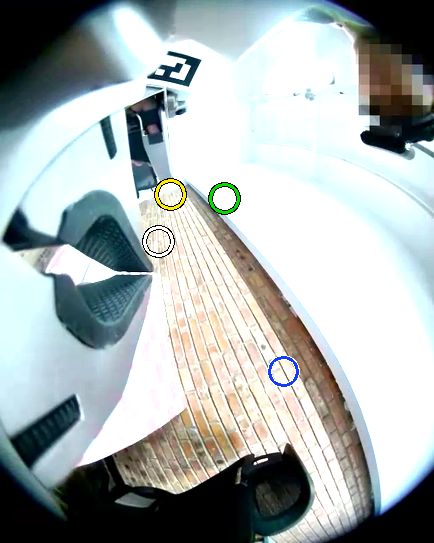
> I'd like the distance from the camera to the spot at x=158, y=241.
116.3 centimetres
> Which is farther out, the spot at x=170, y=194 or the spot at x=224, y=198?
the spot at x=170, y=194
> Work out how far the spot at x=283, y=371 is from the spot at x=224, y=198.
146.4 centimetres
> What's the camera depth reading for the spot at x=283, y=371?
47.1 centimetres
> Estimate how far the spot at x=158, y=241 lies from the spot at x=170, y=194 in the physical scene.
142.8 centimetres
